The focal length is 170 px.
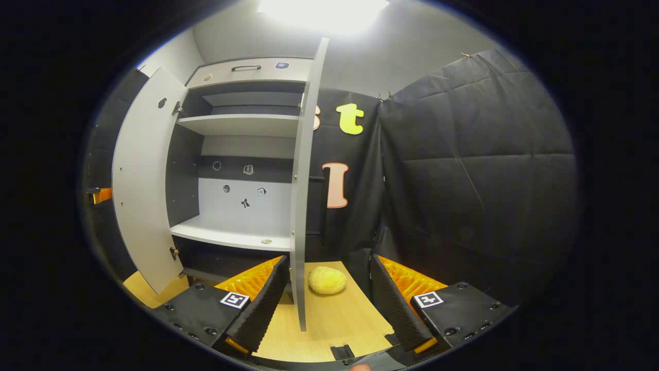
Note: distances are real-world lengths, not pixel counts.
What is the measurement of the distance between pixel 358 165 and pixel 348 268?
0.87 m

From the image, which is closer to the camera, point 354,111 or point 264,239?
point 264,239

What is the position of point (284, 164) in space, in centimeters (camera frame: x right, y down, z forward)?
(-20.8, -12.7, 71.5)

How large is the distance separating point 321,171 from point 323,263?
678mm

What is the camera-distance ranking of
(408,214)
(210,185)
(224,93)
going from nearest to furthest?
1. (224,93)
2. (210,185)
3. (408,214)

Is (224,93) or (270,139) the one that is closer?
(224,93)

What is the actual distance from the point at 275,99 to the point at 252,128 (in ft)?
0.69

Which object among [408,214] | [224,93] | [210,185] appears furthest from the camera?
[408,214]

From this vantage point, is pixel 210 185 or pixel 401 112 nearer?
pixel 210 185

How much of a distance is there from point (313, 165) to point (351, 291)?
0.86 meters

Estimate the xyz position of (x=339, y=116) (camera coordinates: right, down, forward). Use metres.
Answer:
(0.065, -0.603, 1.092)

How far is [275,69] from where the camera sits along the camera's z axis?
0.39 meters

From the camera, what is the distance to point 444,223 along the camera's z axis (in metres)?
0.61

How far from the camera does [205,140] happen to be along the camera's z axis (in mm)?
579

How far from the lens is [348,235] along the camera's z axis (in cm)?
114.4

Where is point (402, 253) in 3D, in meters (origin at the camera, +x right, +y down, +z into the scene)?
(0.449, 0.449, 0.886)

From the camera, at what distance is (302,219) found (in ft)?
0.72

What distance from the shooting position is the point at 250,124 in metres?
0.48

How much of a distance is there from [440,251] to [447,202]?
26.8 centimetres

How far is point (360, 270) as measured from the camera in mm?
1118

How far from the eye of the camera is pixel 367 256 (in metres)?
1.14

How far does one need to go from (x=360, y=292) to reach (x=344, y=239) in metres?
0.51

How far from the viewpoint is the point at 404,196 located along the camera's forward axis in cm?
91.8
